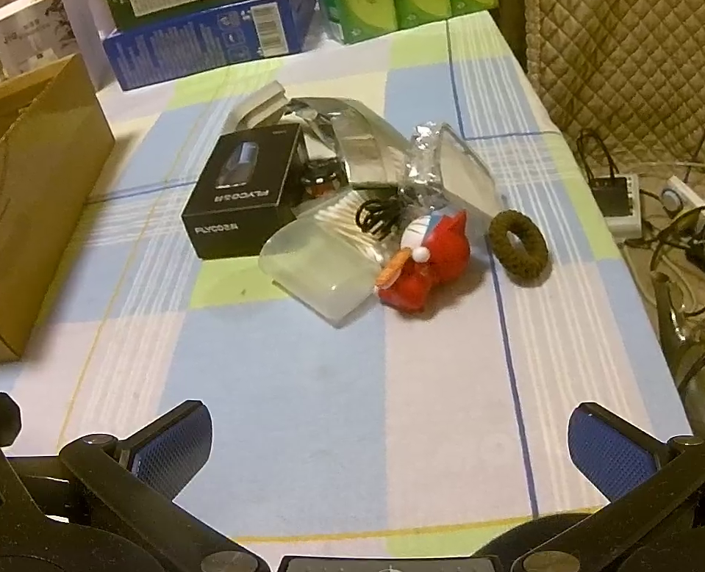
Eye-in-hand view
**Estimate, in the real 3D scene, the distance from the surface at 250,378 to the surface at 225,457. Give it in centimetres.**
5.7cm

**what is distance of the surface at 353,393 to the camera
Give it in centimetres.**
32.2cm

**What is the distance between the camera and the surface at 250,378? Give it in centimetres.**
34.5cm

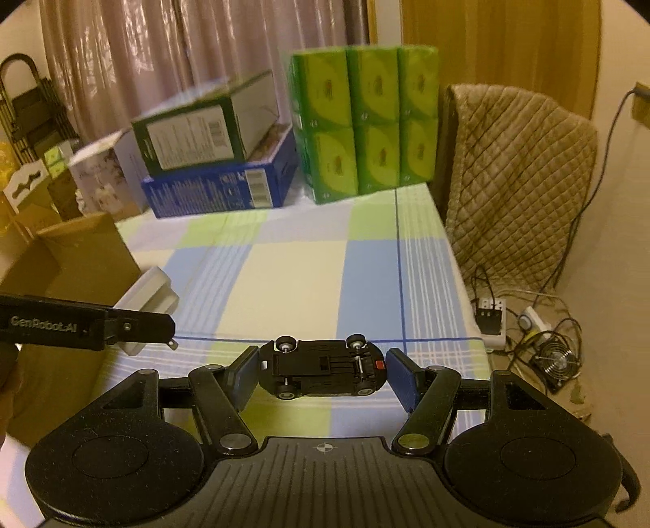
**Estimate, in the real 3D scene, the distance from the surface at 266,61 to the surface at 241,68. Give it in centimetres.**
12.3cm

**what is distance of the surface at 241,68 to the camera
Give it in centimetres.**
114.0cm

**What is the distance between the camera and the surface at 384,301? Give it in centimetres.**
36.3cm

